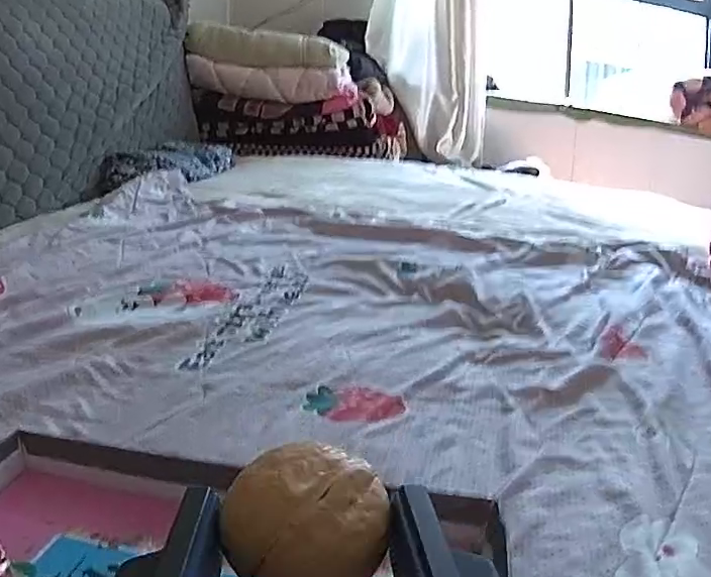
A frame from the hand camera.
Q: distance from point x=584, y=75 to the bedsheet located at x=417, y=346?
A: 3.151 m
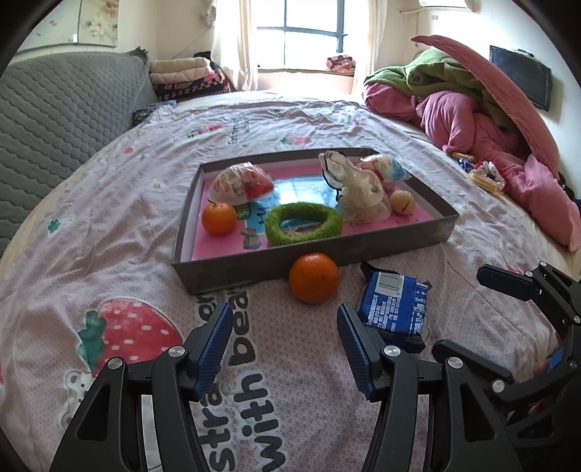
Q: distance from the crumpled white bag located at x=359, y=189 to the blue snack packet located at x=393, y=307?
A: 0.115 m
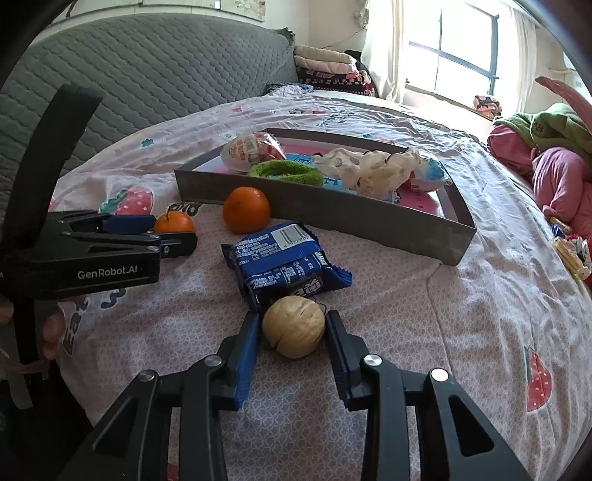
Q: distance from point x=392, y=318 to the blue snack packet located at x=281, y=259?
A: 0.078 m
